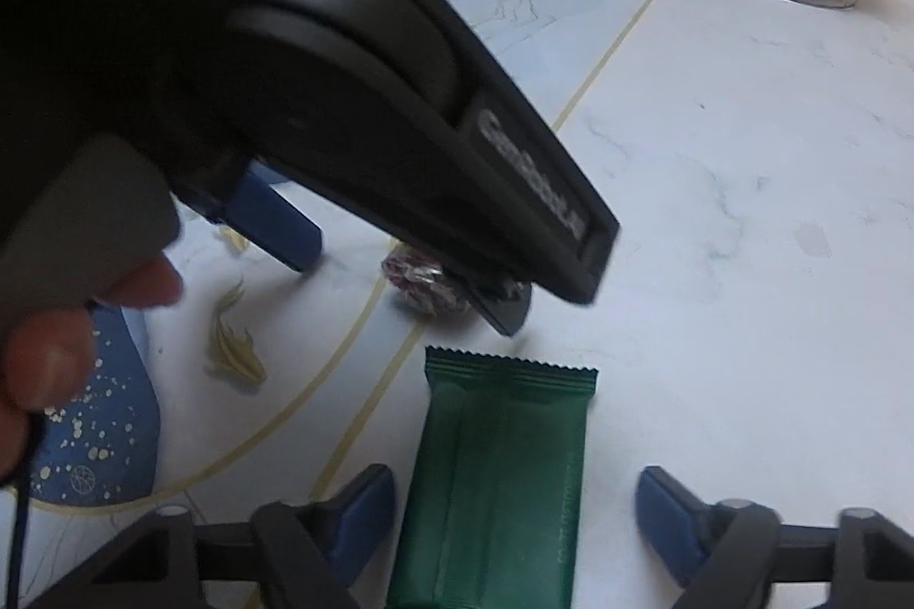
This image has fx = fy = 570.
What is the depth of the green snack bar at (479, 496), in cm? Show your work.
True size ≈ 4.7 cm
Endpoints: (410, 487), (579, 510)
Size in pixels = √((579 - 410)² + (510 - 487)²) = 171 px
Depth = focal length · true size / size in pixels = 570 · 4.7 / 171 = 15.7 cm
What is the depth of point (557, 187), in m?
0.093
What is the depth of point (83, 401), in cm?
17.4
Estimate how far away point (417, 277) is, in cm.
18.0
